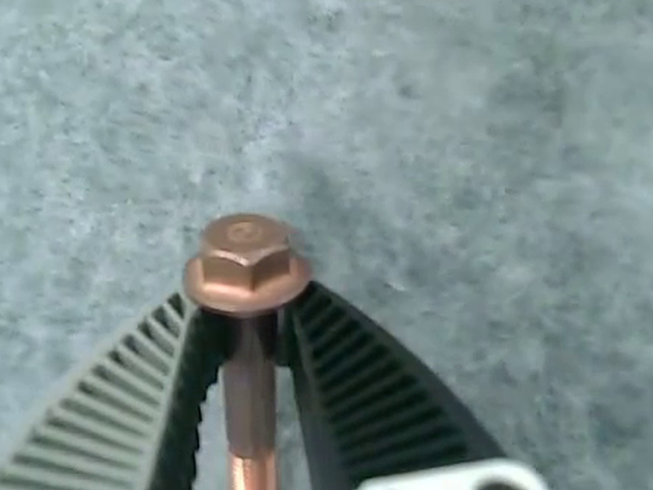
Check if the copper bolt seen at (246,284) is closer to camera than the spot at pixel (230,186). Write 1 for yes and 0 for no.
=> 1
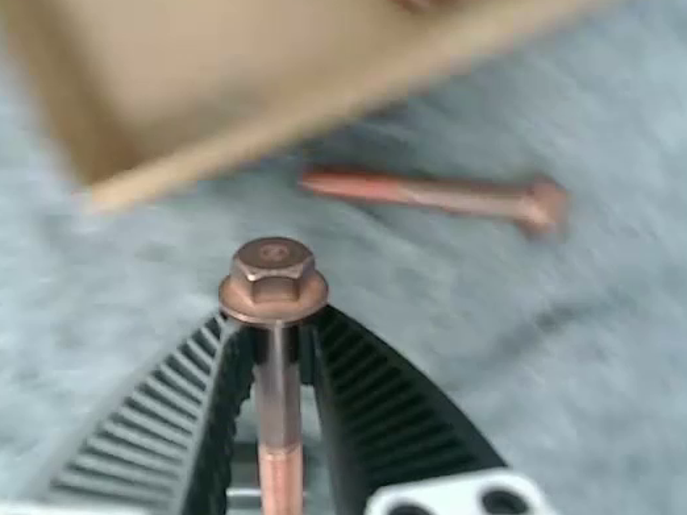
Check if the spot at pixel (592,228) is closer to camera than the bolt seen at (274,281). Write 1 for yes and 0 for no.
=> 0
